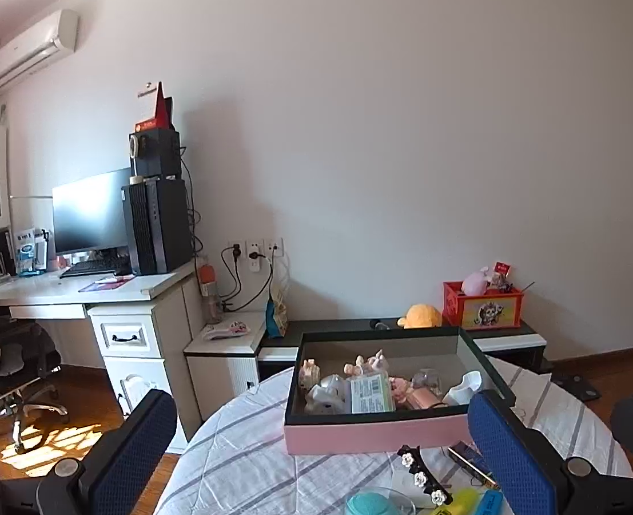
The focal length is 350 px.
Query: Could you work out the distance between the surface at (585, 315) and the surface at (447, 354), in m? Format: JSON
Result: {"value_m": 1.59}
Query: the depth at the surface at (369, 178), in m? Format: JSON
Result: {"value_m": 1.49}
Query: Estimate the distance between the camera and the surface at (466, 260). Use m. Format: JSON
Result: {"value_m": 1.52}
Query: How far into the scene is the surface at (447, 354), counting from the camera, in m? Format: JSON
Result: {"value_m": 0.57}
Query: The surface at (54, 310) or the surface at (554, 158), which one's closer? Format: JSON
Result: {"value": "surface at (54, 310)"}
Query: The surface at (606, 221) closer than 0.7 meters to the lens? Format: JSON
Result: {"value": false}
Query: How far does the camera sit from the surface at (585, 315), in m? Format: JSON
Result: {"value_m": 1.52}
